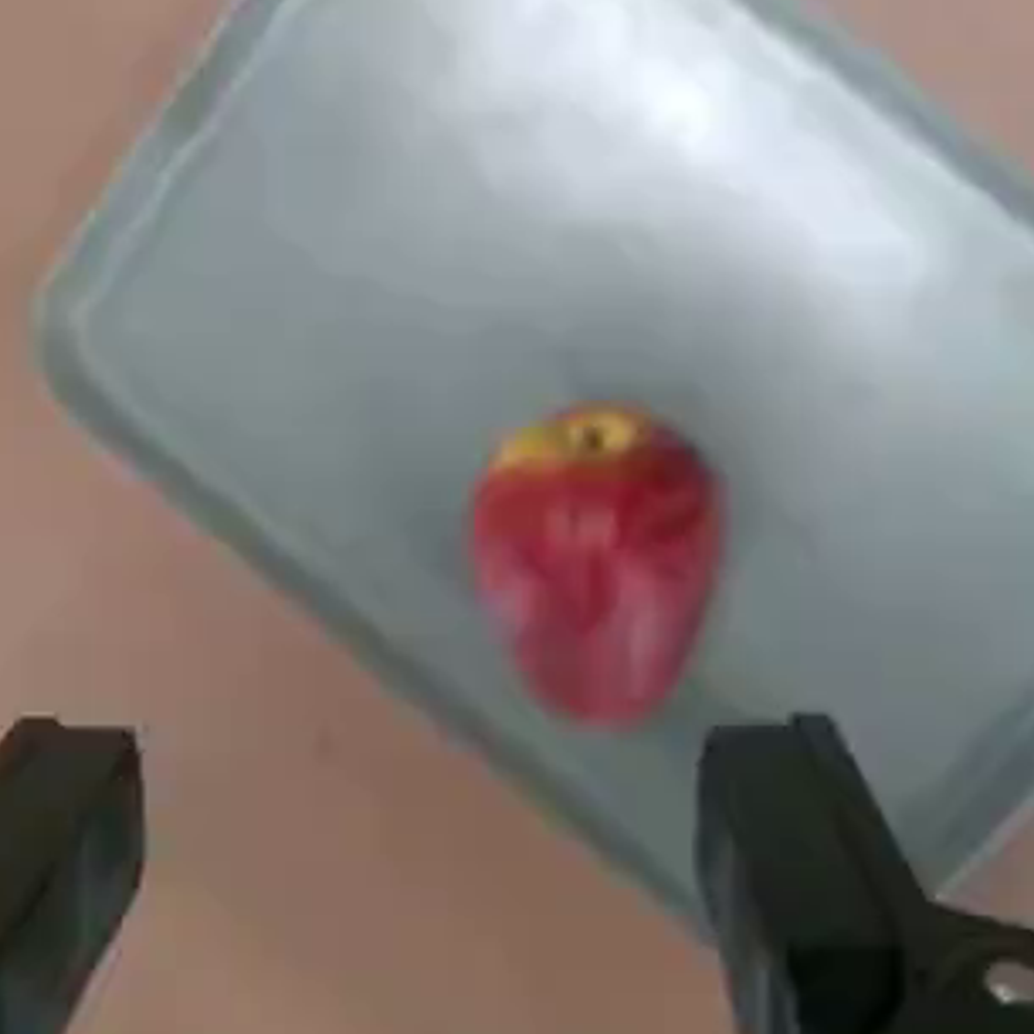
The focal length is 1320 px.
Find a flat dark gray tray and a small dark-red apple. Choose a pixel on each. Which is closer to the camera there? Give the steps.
Flat dark gray tray: at (910, 286), depth ≈ 39.9 cm
Small dark-red apple: at (594, 554), depth ≈ 35.9 cm
Depths: 35.9 < 39.9
Closer to the camera: small dark-red apple
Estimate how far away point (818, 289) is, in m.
0.404
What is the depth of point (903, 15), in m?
0.394
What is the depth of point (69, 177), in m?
0.451
